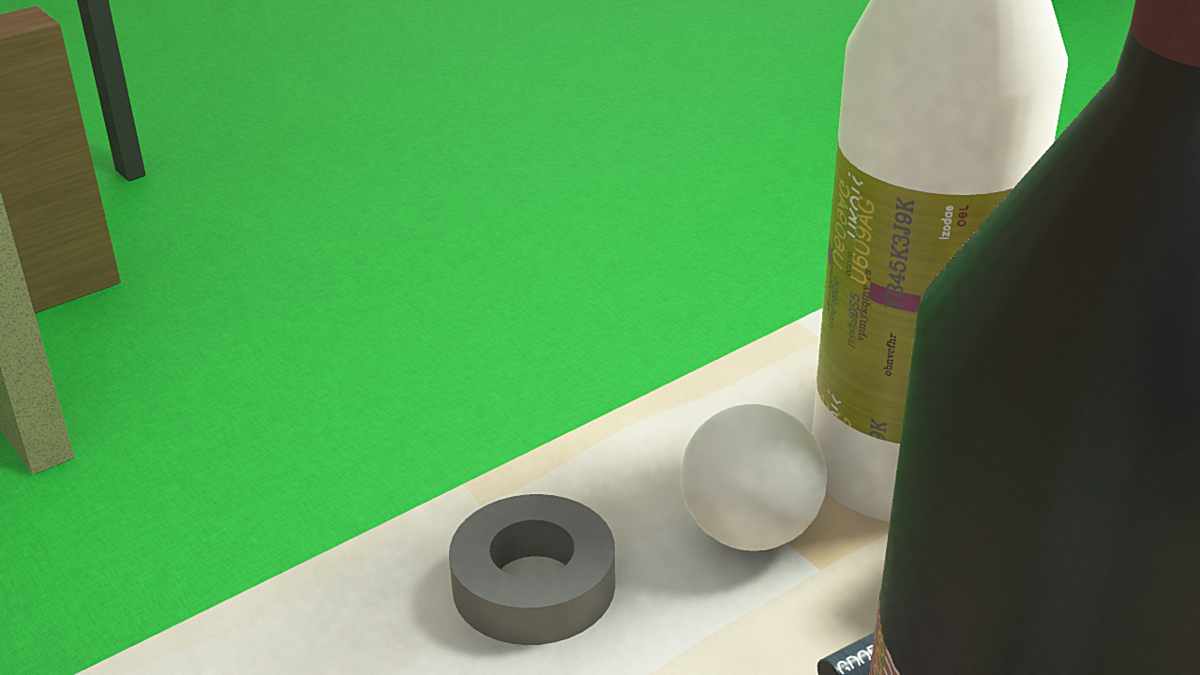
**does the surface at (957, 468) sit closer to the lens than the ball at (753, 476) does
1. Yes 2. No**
1.

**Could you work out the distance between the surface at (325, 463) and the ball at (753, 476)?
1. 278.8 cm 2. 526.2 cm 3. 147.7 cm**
3.

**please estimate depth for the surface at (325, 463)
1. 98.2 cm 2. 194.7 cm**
2.

